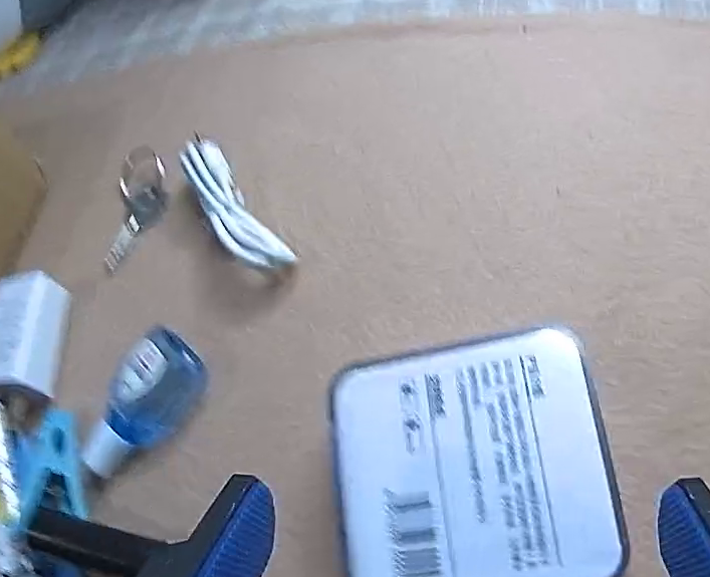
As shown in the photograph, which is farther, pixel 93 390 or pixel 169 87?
pixel 169 87

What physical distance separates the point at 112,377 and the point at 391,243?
118 mm

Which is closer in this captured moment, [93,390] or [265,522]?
[265,522]

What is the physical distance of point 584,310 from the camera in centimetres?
17.8

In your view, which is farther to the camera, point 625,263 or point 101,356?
point 101,356

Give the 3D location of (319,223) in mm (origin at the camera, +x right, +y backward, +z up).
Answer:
(-13, -226, 24)

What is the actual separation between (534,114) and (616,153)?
36mm

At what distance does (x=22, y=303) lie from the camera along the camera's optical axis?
0.23 m

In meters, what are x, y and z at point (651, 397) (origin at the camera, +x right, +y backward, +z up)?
(0.083, -0.159, -0.031)

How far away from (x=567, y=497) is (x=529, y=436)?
0.058 ft

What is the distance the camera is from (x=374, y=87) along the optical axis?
9.98 inches

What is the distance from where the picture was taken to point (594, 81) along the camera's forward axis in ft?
0.72

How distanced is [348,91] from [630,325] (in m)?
0.15

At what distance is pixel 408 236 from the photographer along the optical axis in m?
0.21

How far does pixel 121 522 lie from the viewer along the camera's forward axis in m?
0.20

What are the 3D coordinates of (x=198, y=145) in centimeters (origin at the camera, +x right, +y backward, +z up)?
(-6.5, -24.3, 5.8)

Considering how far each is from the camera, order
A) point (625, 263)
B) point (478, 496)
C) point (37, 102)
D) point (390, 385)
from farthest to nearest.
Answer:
point (37, 102) > point (625, 263) > point (390, 385) > point (478, 496)

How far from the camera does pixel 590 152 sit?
0.20 meters

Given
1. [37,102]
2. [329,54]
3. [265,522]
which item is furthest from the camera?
[37,102]

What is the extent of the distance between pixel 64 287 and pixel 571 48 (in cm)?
24.1

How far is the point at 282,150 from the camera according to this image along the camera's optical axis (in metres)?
0.25

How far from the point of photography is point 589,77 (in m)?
0.22

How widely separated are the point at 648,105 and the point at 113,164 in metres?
0.24
